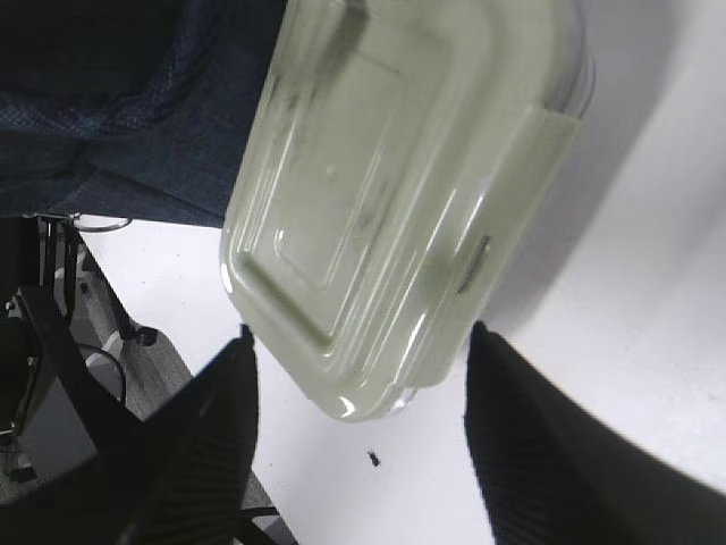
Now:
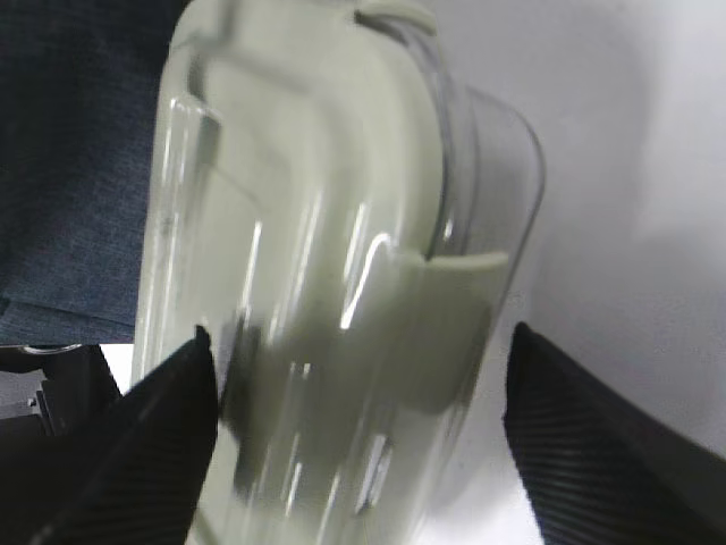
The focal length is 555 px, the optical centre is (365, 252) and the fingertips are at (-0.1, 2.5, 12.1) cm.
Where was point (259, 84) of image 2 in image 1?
out of view
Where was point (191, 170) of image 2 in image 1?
[324, 54]
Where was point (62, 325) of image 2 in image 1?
[133, 197]
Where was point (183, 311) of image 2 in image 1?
[299, 171]
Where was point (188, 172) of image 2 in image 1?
[322, 55]
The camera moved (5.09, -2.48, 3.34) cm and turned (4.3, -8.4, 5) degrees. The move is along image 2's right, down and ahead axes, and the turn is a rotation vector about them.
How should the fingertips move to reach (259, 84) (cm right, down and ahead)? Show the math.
In image 1: out of view, so can't triangulate
Depth by eye ~ 10.5 cm
Right of the camera = (x - centre x) * depth / focal length = (259 - 365) * 10.5 / 555 = -2.0 cm
Down from the camera = (y - centre y) * depth / focal length = (84 - 252) * 10.5 / 555 = -3.2 cm
Offset = (right, down, depth) - fingertips = (-2.0, -3.2, 10.5) - (-0.1, 2.5, 12.1) = (-1.9, -5.7, -1.6) cm
Would closing now pinch that exact spot? no
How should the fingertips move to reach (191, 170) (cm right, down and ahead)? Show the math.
In image 1: (324, 54)
Lens distortion: small
With the camera's turn undone = (324, 54) rotated by (-4.3, 8.4, -5) degrees = (391, 101)
Shift in x = 391 - 191 = 200 px
Pixels from centre = 391 - 365 = 26 px
Depth = (focal length * move right - pixels from centre * move ahead) / shift = (555 * 5.09 - 26 * 3.34) / 200 = (2824.95 - 86.84) / 200 = 2738.11 / 200 = 13.7 cm
Right of the camera = (x - centre x) * depth / focal length = (191 - 365) * 13.7 / 555 = -4.3 cm
Down from the camera = (y - centre y) * depth / focal length = (170 - 252) * 13.7 / 555 = -2.0 cm
Offset = (right, down, depth) - fingertips = (-4.3, -2.0, 13.7) - (-0.1, 2.5, 12.1) = (-4.2, -4.5, 1.6) cm
Would closing now pinch that exact spot? no
